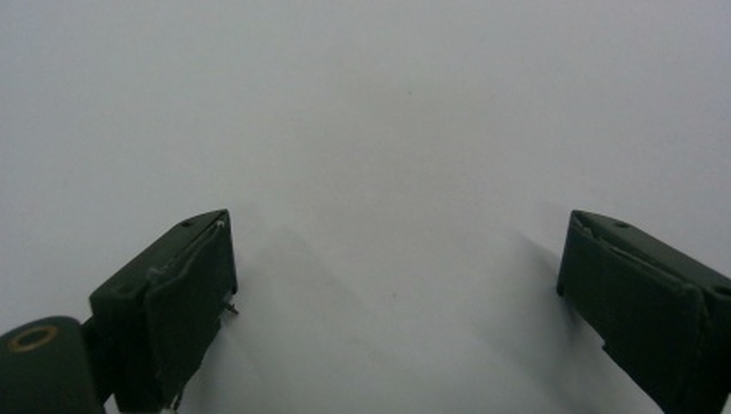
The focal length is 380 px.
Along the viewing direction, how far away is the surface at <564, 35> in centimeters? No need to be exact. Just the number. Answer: 15
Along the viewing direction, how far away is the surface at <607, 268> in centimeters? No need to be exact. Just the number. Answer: 7
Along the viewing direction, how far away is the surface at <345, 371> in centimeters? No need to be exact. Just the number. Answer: 9
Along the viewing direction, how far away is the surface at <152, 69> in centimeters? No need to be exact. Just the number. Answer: 14
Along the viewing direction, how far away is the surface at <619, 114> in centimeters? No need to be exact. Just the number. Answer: 13
